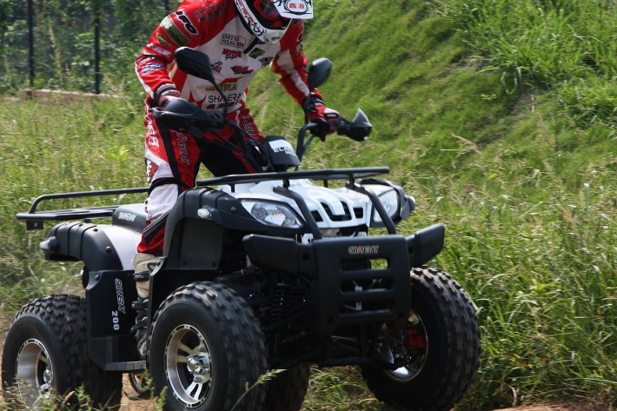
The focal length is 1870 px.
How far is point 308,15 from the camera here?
8.05 metres

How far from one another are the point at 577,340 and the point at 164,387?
8.03ft

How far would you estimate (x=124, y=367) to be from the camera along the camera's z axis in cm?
857

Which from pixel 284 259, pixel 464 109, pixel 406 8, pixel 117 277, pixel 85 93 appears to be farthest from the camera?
pixel 85 93

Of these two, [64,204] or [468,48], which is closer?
[64,204]

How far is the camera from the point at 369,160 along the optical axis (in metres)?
17.2

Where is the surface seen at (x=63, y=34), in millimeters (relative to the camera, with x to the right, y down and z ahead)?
(-4065, -2835, 31153)

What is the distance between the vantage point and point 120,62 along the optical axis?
28.9m

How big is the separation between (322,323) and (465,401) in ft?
8.83

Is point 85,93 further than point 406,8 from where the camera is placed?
Yes

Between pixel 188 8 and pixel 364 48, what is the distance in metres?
12.4

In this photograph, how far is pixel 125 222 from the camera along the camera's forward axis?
30.6 feet

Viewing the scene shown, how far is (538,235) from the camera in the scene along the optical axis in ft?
34.7

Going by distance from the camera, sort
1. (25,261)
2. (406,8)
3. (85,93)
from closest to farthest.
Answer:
(25,261)
(406,8)
(85,93)

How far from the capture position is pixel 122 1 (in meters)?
31.2

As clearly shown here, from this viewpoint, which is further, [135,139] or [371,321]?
[135,139]

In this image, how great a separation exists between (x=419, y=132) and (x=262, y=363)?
1070 cm

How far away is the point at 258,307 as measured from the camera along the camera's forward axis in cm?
757

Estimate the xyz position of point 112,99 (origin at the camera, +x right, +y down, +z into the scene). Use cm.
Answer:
(-240, -130, 2299)

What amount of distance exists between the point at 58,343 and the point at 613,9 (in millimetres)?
11417

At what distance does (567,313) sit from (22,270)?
5.74 m

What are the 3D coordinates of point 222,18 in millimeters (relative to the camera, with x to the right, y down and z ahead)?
(-393, -849, 8529)

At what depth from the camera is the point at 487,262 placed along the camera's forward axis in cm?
1062
